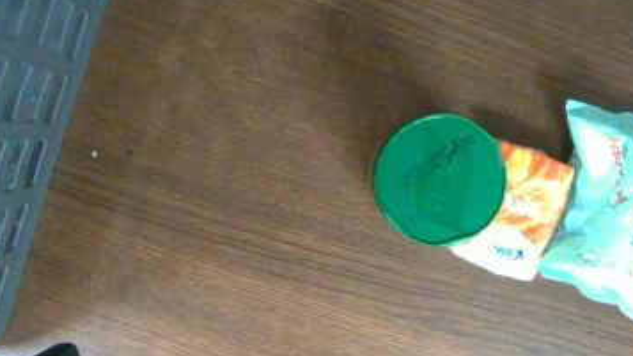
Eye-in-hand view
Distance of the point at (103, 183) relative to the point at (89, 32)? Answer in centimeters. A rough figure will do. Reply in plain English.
The direct distance between the point at (89, 32) and the point at (103, 183) works out to 9 centimetres.
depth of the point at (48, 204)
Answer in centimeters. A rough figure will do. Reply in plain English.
From where the picture was taken, the point at (48, 204) is about 38 centimetres away.
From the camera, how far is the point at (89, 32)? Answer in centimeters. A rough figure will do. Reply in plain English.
Along the camera's viewing axis, the point at (89, 32) is 36 centimetres out.
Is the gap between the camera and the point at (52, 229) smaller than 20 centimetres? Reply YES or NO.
NO
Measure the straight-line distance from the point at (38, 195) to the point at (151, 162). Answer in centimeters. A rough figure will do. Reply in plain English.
In the real scene, the point at (38, 195) and the point at (151, 162) are separated by 7 centimetres, point to point.
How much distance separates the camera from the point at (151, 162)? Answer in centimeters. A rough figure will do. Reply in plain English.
From the look of it, the point at (151, 162) is 37 centimetres from the camera.
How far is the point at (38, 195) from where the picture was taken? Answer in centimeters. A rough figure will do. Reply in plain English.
The camera depth at the point at (38, 195) is 36 centimetres.
